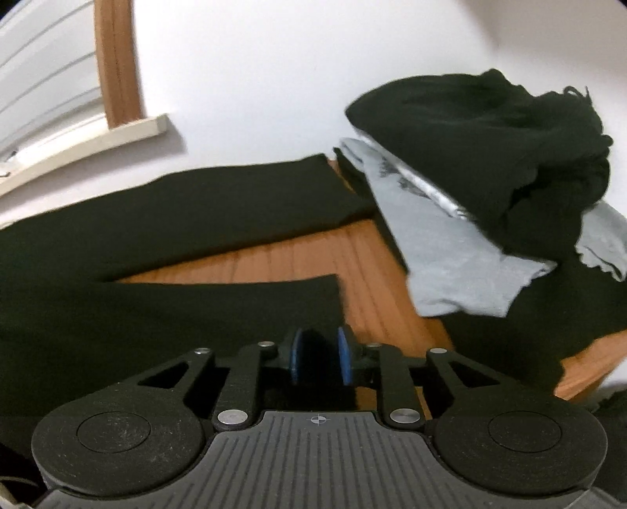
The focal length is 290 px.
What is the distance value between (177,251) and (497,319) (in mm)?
267

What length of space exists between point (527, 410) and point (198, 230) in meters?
0.296

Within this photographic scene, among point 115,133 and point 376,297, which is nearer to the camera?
point 376,297

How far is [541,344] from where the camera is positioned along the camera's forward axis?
143 millimetres

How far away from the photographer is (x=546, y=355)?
13.8 centimetres

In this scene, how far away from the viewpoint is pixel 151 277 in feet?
0.772

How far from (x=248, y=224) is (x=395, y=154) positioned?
172 millimetres

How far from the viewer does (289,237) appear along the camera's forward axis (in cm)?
27.7

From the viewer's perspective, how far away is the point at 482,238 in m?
0.197

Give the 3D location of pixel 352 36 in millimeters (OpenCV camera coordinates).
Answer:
(47, -333, 341)

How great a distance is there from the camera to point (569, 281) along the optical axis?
17.6 cm

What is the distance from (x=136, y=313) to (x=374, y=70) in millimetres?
438

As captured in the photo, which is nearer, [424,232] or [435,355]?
[435,355]

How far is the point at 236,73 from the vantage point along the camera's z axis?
1.157ft

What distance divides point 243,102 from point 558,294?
44.6 cm

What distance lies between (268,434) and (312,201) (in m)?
0.290

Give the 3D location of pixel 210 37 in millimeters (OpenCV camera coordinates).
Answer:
(-158, -323, 311)

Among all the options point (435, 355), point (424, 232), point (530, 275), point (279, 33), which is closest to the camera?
point (435, 355)

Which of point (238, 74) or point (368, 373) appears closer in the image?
point (368, 373)

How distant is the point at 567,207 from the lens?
0.160 metres

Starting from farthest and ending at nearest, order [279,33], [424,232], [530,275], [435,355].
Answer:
1. [279,33]
2. [424,232]
3. [530,275]
4. [435,355]

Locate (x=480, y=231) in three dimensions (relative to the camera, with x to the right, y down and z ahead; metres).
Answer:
(0.123, -0.024, 0.204)

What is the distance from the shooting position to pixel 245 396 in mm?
65
